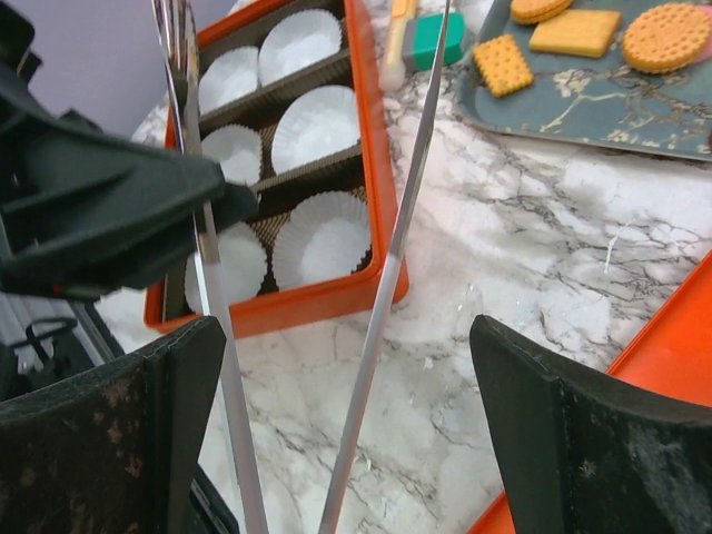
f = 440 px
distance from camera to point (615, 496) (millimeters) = 67
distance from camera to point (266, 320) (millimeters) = 330
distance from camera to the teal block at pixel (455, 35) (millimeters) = 358
